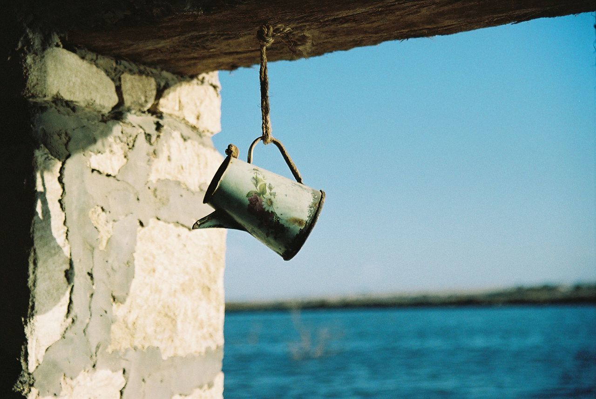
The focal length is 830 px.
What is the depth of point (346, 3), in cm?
126.0
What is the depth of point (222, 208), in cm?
131.5
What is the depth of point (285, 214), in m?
1.310
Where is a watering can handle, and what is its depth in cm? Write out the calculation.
Position in the image: (283, 155)
Opposite edges: (253, 142), (301, 176)
Size in the image = sqrt((301 - 253)^2 + (176 - 142)^2) = 59 px
True size ≈ 9.7 cm
Distance from the camera = focal length * true size / size in the image = 830 * 9.7 / 59 = 136.5 cm
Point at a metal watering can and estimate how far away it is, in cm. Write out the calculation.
Position in the image: (263, 202)
Opposite edges: (212, 179), (313, 225)
Size in the image = sqrt((313 - 212)^2 + (225 - 179)^2) = 111 px
True size ≈ 17.6 cm
Distance from the camera = focal length * true size / size in the image = 830 * 17.6 / 111 = 131.6 cm
